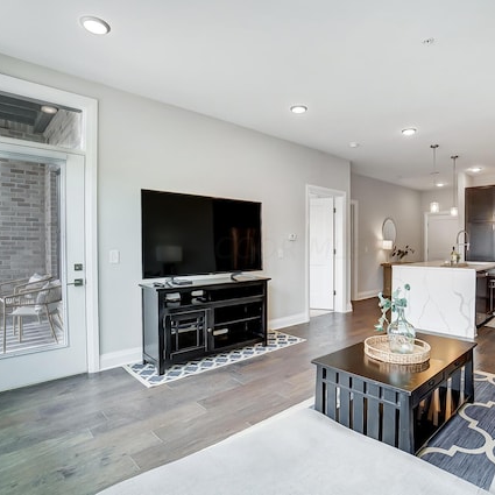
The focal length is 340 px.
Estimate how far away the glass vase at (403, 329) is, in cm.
225.0
